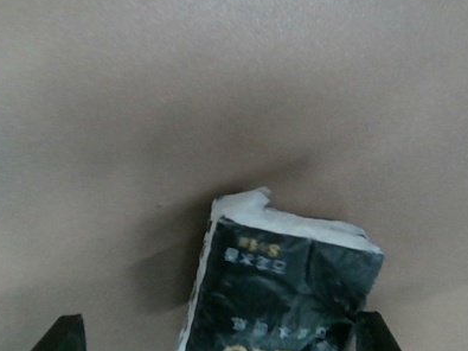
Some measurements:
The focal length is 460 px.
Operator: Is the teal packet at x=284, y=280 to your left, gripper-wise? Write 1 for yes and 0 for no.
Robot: 0
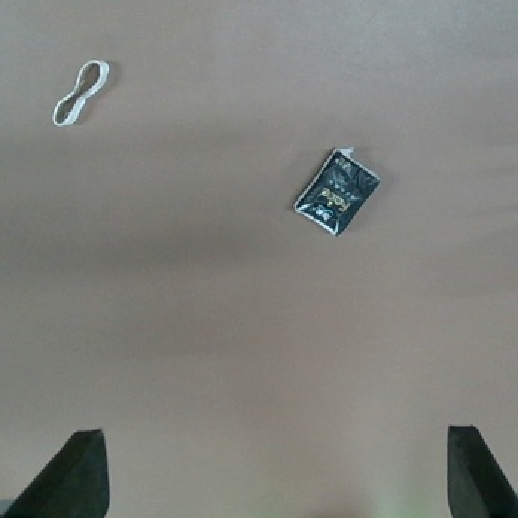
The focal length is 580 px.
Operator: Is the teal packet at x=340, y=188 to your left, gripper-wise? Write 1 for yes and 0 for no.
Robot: 0
